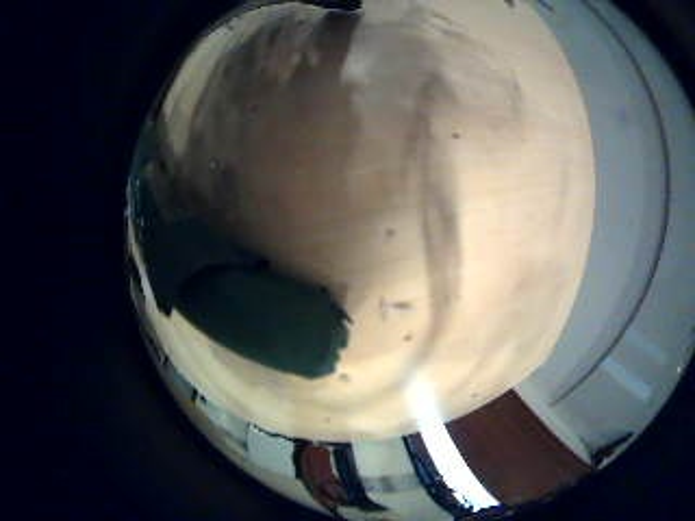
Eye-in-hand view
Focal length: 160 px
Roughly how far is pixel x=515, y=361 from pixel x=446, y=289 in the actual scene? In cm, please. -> 16.0 cm.
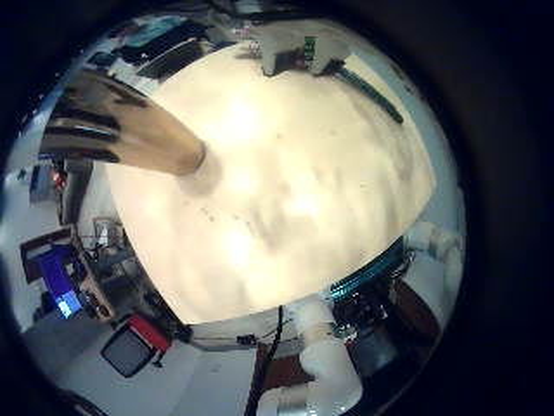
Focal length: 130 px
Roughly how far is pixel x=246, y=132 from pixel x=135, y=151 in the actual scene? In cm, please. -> 21.0 cm.
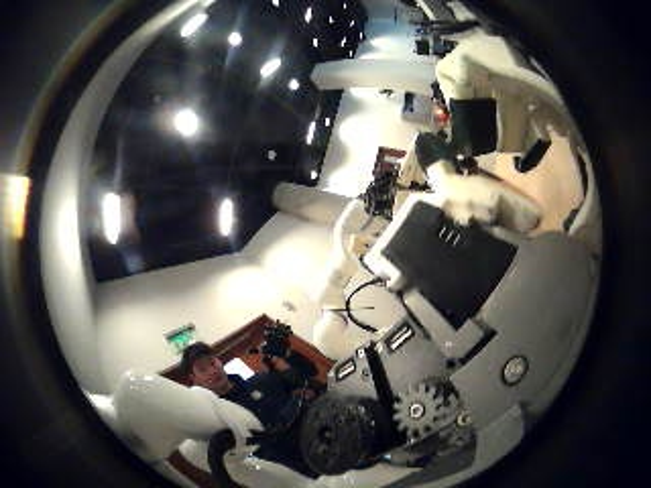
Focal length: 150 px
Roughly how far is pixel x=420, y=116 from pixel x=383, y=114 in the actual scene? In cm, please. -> 92.9 cm.
